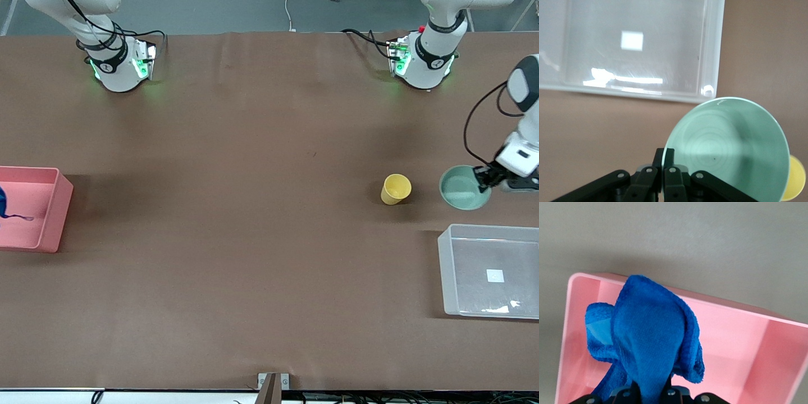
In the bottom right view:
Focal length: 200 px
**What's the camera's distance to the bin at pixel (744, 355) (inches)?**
Approximately 14.8 inches

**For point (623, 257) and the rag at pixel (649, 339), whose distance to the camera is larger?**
Point (623, 257)

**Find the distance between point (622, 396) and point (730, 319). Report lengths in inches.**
Approximately 10.9 inches

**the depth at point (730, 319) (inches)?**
Approximately 14.0 inches

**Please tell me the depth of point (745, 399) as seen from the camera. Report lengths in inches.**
Approximately 14.7 inches

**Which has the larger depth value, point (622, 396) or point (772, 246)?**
Point (772, 246)

